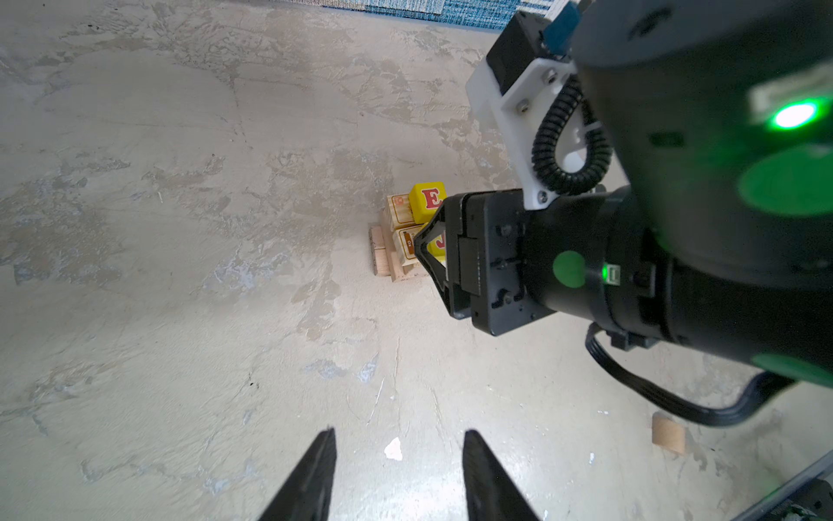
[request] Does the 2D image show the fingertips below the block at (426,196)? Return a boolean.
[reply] True.
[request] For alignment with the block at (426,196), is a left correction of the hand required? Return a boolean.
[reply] False
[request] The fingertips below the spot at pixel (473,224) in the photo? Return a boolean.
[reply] True.
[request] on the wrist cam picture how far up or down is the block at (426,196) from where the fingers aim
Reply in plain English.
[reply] About 13mm up.
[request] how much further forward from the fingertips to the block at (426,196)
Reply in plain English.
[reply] About 188mm, forward only.
